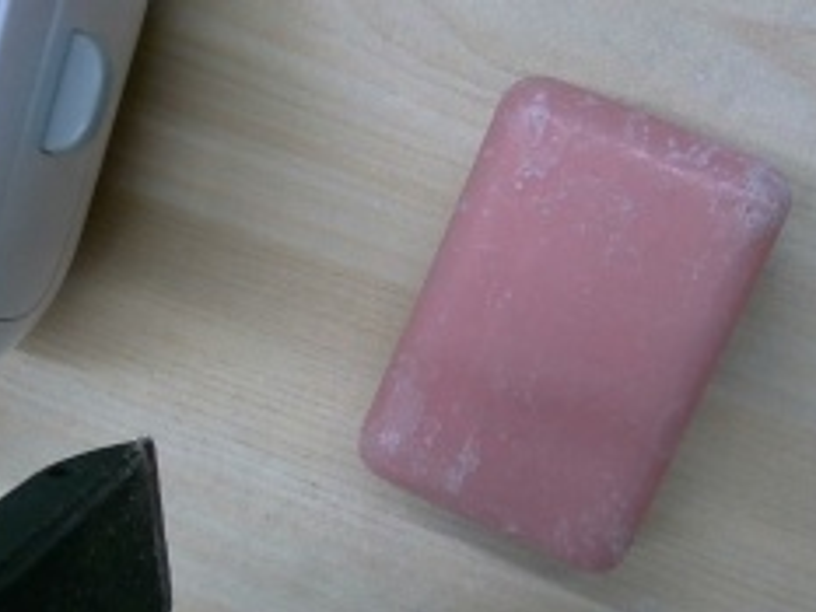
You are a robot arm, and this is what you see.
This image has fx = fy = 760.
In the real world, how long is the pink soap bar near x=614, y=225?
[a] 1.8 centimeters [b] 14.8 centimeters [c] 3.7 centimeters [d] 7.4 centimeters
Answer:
d
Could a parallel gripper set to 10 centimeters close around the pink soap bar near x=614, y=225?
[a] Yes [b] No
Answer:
a
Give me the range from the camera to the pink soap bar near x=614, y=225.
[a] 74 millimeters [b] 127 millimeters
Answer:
b
